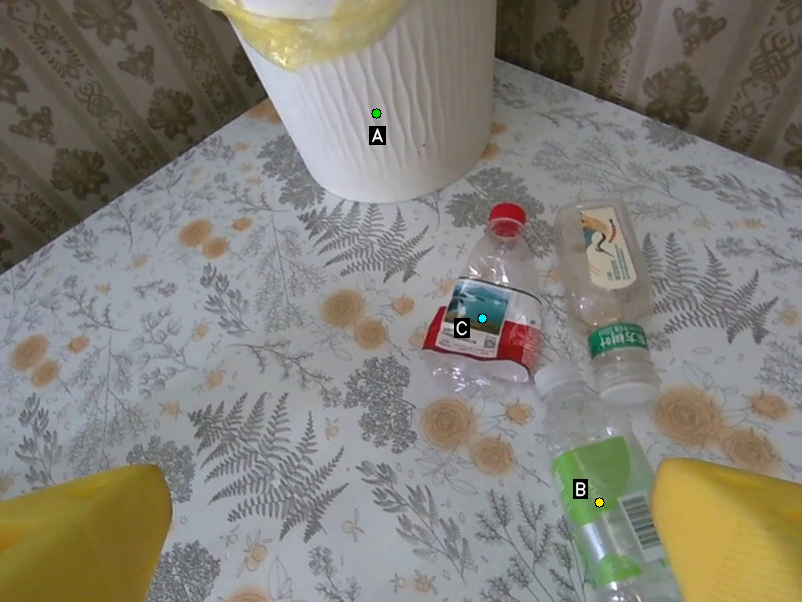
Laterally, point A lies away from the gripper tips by 0.022 m left.
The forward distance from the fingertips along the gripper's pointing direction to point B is 0.133 m.
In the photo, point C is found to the right of the gripper.
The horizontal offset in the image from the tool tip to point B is 0.112 m right.
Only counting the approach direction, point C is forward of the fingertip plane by 0.269 m.
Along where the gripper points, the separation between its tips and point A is 0.374 m.
